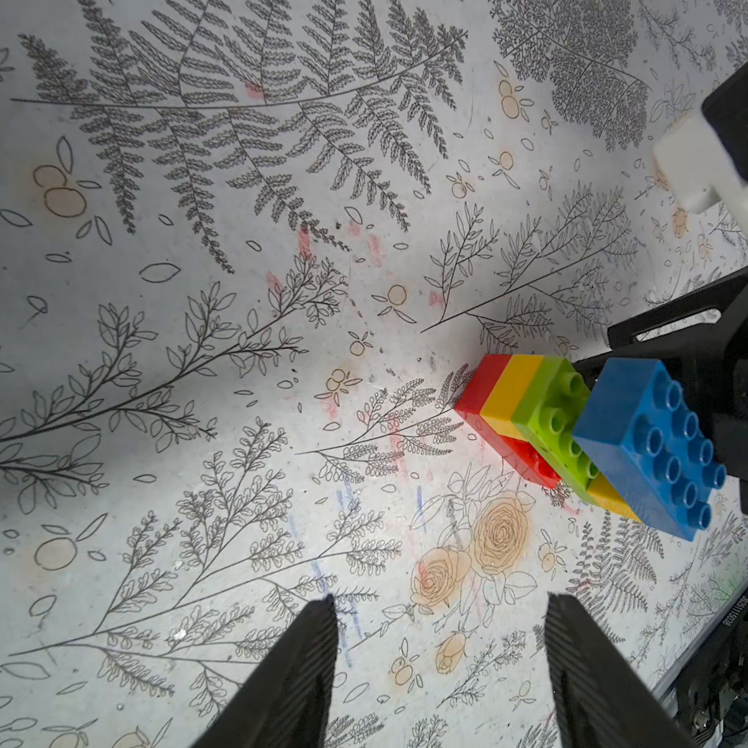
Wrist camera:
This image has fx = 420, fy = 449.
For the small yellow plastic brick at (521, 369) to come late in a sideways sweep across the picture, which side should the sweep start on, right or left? left
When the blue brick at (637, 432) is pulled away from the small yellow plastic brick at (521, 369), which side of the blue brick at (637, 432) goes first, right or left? right
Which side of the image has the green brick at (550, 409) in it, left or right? right
